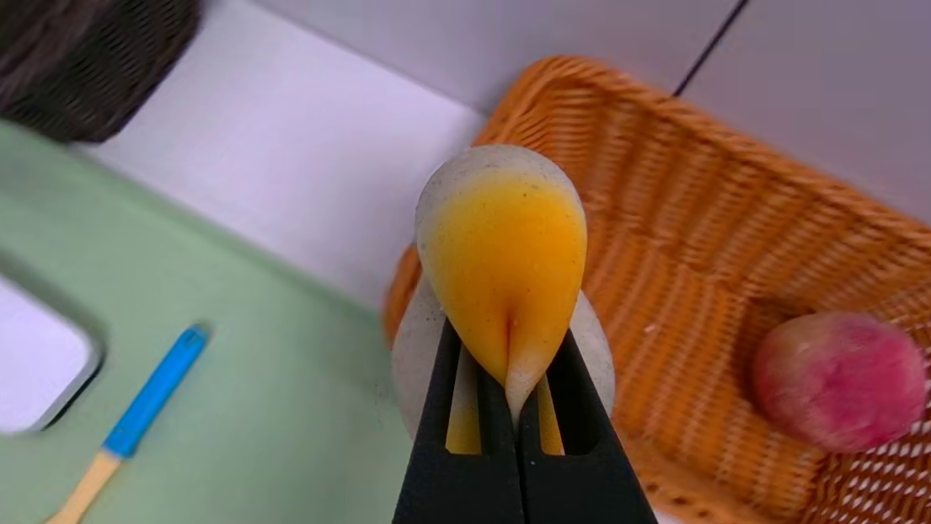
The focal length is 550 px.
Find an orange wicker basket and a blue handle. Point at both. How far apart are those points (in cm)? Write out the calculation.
Orange wicker basket: pixel (741, 243), depth: about 32.5 cm
Blue handle: pixel (124, 439), depth: about 28.4 cm
Gap in the image plane: about 36.2 cm
Depth gap = 32.5 - 28.4 = 4.1 cm
Distance = sqrt(gap in the image plane^2 + depth gap^2) = sqrt(36.2^2 + 4.1^2) = 36.4 cm
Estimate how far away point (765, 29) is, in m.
0.240
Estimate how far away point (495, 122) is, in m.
0.278
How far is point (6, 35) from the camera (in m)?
0.355
